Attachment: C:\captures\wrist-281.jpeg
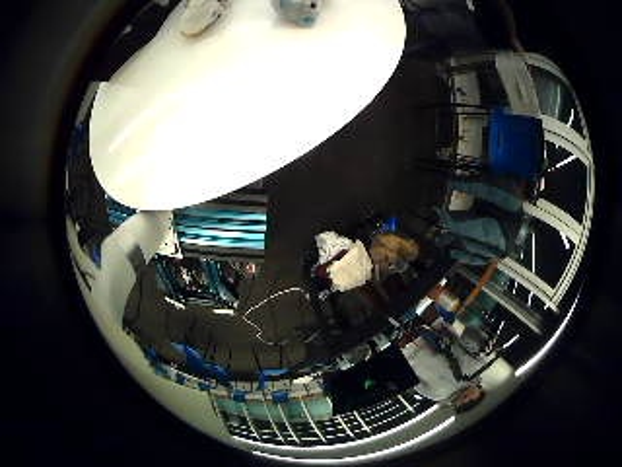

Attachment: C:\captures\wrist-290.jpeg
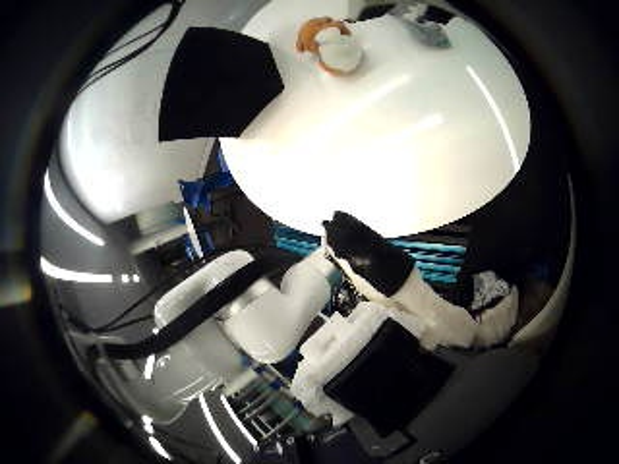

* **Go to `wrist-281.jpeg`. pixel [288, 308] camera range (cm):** 136.6
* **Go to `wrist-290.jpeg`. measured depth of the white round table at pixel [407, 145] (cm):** 18.7
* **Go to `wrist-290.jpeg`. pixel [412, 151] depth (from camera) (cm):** 18.5
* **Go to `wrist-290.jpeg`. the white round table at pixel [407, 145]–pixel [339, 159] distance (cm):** 13.0
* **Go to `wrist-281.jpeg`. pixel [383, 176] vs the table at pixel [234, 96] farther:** pixel [383, 176]
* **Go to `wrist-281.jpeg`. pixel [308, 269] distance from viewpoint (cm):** 111.6
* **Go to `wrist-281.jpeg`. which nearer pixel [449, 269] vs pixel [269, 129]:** pixel [269, 129]
